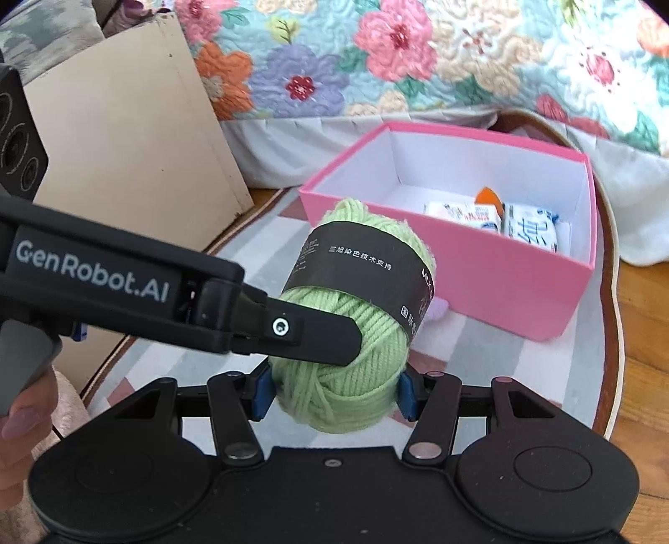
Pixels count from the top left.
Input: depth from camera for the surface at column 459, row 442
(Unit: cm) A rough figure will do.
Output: That's 21 centimetres.
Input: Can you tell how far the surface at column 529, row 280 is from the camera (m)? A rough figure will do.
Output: Roughly 0.21 metres.
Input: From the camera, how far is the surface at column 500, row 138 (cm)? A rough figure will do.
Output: About 31 centimetres.
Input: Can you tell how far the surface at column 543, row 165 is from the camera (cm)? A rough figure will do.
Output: Estimated at 29 centimetres.
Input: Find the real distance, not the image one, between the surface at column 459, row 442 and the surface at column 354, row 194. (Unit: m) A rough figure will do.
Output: 0.31 metres or so.
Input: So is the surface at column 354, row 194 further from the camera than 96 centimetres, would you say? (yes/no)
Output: no
